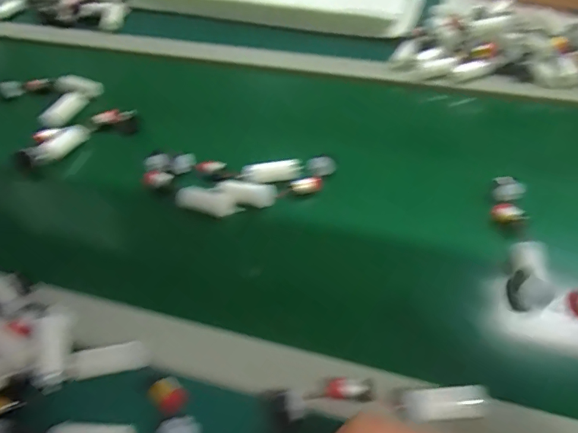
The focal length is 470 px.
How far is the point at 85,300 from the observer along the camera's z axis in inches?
15.39

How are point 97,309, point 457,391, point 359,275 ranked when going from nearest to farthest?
point 457,391 → point 97,309 → point 359,275

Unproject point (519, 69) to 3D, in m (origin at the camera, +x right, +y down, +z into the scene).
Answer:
(0.298, -0.190, 0.607)

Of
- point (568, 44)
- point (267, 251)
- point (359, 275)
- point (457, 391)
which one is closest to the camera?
point (457, 391)

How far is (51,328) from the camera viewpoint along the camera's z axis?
35.3 centimetres

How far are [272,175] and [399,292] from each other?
22.0 centimetres

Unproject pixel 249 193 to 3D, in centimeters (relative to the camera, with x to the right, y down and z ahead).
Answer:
(-4.0, -2.3, 47.2)

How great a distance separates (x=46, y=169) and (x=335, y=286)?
1.182ft

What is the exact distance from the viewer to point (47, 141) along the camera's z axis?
54.4 cm

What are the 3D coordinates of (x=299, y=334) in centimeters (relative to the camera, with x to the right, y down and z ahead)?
(1.3, 13.9, 55.4)

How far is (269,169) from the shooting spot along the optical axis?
486mm

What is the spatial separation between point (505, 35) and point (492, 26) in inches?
0.81

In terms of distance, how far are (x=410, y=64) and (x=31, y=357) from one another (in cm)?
53.7

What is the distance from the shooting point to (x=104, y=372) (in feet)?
1.150

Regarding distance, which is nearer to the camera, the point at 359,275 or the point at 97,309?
the point at 97,309

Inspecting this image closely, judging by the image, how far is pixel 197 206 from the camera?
1.534ft

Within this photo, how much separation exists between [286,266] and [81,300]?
0.217m

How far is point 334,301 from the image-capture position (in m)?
0.558

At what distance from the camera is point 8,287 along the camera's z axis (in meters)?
0.392

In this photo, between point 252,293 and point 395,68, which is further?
point 395,68

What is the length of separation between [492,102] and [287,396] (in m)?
0.481

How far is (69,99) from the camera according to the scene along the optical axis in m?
0.589

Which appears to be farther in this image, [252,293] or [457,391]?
[252,293]
